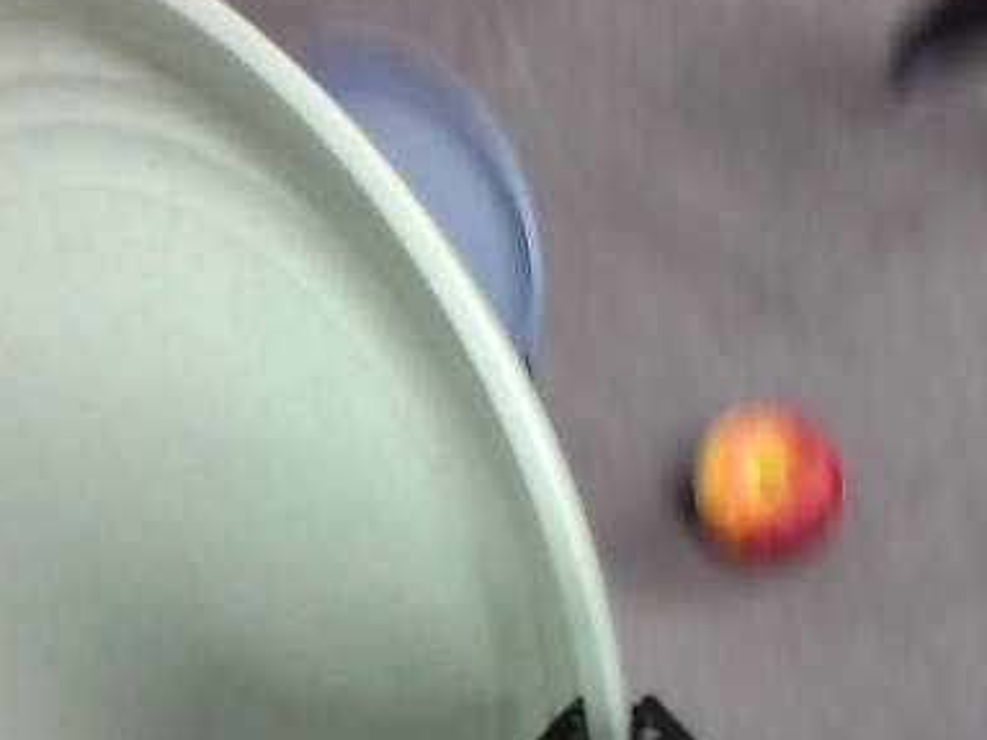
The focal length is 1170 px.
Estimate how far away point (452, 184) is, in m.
0.59
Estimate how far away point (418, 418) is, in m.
0.14
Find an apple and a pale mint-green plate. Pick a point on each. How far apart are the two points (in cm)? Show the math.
Apple: pixel (769, 467), depth ≈ 59.0 cm
Pale mint-green plate: pixel (186, 558), depth ≈ 16.1 cm
Offset in the image plane ≈ 13.9 cm
Depth offset = 59.0 − 16.1 = 42.9 cm
Straight-line distance = √(offset in the image plane² + depth offset²) = √(13.9² + 42.9²) = 45.1 cm
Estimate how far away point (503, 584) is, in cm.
14.3
